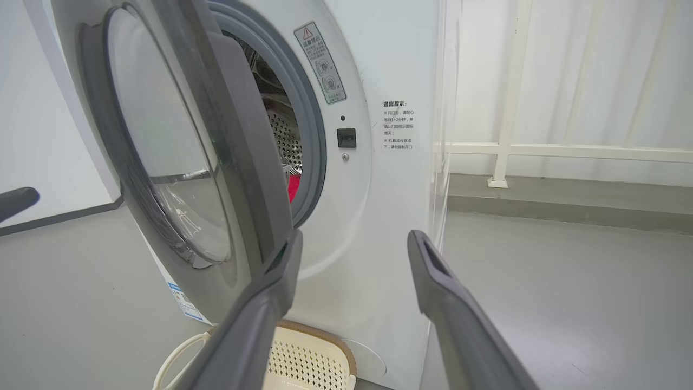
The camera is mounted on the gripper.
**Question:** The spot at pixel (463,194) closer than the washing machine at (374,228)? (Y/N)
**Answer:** N

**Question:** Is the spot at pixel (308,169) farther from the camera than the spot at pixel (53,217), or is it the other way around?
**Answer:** the spot at pixel (53,217)

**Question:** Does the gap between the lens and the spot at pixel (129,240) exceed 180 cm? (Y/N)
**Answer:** N

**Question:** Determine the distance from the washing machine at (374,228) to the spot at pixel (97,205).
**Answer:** 180.2 cm

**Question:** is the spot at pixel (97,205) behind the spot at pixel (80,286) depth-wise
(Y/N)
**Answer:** Y

